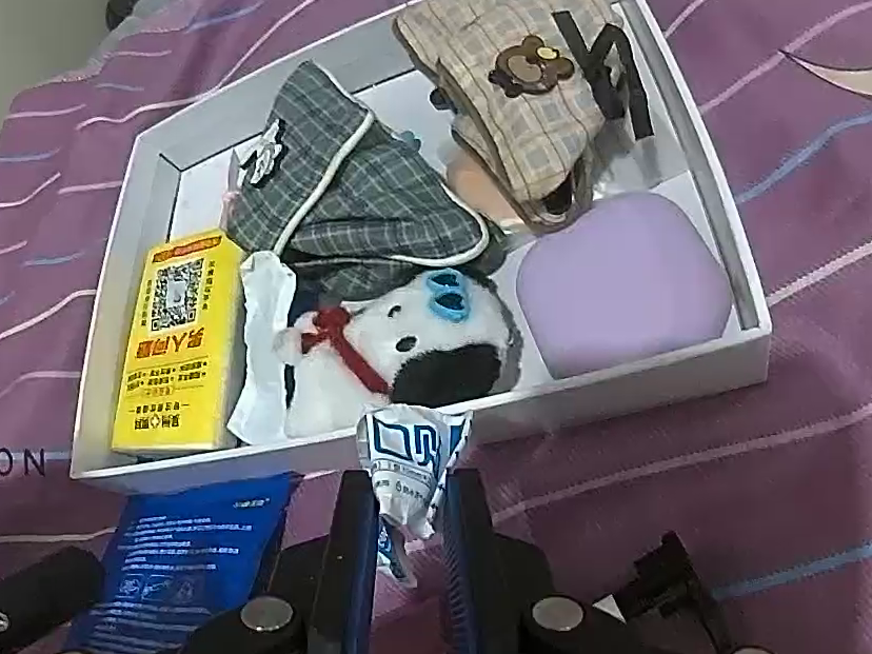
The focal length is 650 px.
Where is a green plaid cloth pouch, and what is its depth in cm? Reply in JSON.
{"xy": [348, 201], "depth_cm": 22.0}
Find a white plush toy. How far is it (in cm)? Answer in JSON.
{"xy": [430, 343], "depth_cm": 19.1}
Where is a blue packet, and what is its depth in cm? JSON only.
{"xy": [183, 558], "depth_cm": 21.7}
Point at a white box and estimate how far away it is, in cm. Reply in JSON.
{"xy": [183, 158], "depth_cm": 34.7}
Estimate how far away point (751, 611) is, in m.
0.141
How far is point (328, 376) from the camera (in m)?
0.206
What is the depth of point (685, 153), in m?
0.209
